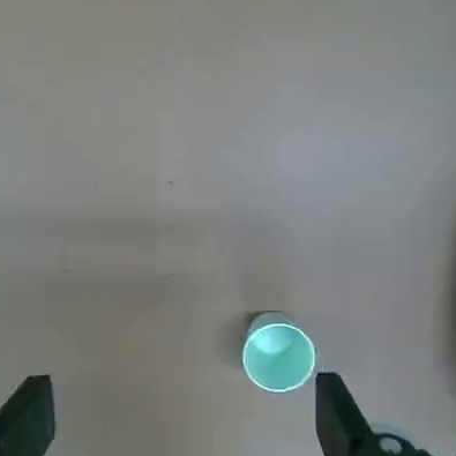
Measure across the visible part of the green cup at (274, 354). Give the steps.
True size ≈ 8.1 cm
Opposite edges: (251, 379), (300, 329)
Size in pixels = √((300 - 251)² + (379 - 329)²) = 70 px
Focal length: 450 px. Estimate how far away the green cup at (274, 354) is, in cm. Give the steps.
Depth = focal length · true size / size in pixels = 450 · 8.1 / 70 = 52.1 cm
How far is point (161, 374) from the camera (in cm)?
57.5
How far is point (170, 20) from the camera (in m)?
0.54
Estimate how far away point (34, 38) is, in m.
0.55
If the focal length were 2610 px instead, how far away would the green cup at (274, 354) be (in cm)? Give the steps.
Depth = focal length · true size / size in pixels = 2610 · 8.1 / 70 = 302.0 cm
